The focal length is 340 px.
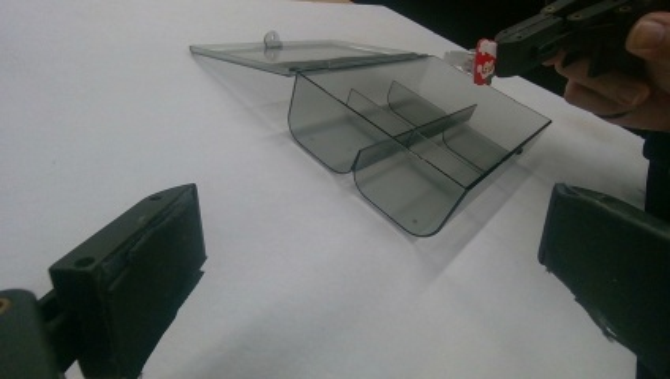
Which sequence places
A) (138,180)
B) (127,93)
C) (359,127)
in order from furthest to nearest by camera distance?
(127,93) > (359,127) > (138,180)

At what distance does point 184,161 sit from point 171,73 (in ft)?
0.35

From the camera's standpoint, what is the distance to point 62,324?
0.06m

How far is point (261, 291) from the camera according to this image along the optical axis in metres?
0.14

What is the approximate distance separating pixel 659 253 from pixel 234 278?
0.13m

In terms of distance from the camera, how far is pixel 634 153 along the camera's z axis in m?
0.42

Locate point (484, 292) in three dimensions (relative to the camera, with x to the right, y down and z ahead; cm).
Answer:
(7.9, 5.4, 18.0)

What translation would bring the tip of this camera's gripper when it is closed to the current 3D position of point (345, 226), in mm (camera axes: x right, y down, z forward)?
(-4, 13, 74)

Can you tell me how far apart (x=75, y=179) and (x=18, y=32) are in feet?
0.54

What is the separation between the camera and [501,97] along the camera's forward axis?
30.1cm

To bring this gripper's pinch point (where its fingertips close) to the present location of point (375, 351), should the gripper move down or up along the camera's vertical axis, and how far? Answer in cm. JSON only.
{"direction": "down", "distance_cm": 5.8}

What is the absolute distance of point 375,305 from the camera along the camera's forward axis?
155mm

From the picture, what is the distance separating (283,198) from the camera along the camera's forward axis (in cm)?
19.0

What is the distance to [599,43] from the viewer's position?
0.710ft

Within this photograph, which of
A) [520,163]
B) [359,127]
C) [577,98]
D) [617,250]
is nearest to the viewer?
[617,250]

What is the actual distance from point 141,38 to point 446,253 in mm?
290

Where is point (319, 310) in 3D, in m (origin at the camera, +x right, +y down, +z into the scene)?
(-0.006, 0.051, 0.145)

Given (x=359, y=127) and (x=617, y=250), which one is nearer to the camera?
(x=617, y=250)

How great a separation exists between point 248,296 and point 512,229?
0.592ft

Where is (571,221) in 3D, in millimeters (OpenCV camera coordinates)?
(49, 7, 70)

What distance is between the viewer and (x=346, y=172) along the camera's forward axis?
21.9cm

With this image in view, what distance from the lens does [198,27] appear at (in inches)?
13.12

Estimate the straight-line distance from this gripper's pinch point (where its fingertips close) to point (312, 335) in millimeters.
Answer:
58

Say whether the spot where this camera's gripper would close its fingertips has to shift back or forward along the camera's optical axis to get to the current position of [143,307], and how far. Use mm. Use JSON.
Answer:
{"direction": "back", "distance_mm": 46}

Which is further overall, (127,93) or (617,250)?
(127,93)

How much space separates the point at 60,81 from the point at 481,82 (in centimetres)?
25.9

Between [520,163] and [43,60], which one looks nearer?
[43,60]
